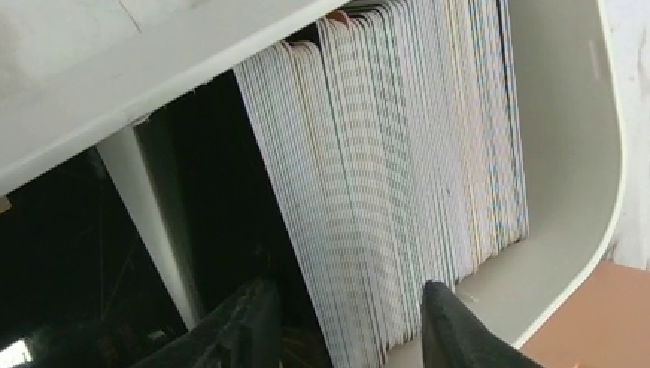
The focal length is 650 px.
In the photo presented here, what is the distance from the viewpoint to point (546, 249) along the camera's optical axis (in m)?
0.183

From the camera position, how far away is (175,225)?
17.1cm

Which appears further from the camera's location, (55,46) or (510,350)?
(55,46)

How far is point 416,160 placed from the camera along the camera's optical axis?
0.161m

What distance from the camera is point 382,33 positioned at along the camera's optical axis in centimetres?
14.8

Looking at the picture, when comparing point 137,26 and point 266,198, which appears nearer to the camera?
point 266,198

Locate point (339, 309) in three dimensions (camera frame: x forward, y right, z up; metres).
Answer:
(0.153, 0.004, -0.030)

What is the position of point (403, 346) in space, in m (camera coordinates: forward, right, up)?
(0.168, 0.021, -0.043)

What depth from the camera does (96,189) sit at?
0.164m

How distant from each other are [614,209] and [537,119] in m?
0.033

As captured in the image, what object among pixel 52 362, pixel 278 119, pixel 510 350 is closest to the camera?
pixel 510 350

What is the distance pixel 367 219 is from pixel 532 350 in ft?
0.508

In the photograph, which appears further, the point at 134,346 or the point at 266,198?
the point at 134,346

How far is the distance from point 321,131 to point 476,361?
6.7 cm

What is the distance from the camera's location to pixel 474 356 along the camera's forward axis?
93 mm

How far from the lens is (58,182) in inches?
6.28

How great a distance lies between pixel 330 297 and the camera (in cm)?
15.1

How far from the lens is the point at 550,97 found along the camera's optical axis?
0.571 ft

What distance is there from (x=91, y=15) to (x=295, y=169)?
71 mm

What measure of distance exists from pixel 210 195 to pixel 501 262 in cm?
8.7

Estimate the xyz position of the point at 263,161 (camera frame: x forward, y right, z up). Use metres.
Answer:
(0.135, -0.013, 0.004)

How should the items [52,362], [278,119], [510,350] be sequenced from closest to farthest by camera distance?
1. [510,350]
2. [278,119]
3. [52,362]

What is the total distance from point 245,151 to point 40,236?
0.194ft
